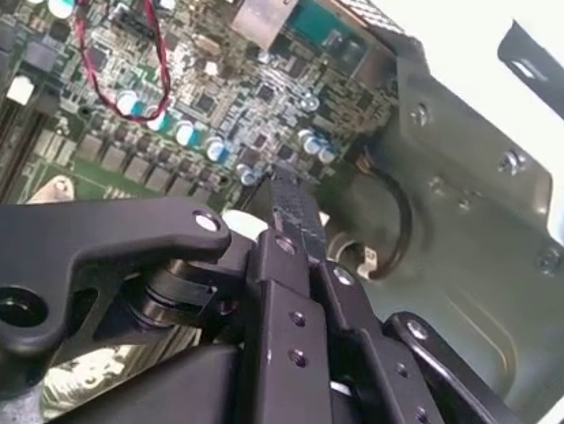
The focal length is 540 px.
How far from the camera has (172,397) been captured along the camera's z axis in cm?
7.2

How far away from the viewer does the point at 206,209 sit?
12.1 centimetres

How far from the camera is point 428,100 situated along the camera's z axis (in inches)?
7.01

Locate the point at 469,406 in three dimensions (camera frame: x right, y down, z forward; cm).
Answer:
(3.6, 3.8, 10.4)

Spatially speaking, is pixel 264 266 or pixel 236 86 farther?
pixel 236 86

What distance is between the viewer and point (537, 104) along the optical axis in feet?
0.36

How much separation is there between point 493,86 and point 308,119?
0.14 m

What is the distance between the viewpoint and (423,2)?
0.08m

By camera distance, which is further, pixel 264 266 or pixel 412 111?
pixel 412 111

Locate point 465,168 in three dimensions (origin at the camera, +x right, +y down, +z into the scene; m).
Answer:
(0.057, -0.013, 0.170)

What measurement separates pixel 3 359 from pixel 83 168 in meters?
0.17

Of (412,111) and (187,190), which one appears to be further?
(187,190)

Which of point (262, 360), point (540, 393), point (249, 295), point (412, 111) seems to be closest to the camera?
point (262, 360)

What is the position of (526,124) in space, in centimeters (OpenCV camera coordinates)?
(5.0, -1.8, 11.2)

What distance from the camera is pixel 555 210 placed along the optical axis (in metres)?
0.13

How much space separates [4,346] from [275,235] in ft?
0.25

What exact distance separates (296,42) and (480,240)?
108mm

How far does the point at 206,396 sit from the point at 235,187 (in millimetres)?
175

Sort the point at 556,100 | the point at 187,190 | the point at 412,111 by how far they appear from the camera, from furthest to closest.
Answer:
the point at 187,190
the point at 412,111
the point at 556,100

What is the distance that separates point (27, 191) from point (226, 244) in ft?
0.45

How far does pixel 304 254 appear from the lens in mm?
131

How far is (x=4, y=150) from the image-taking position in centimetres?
20.6

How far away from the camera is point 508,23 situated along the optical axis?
0.327 feet
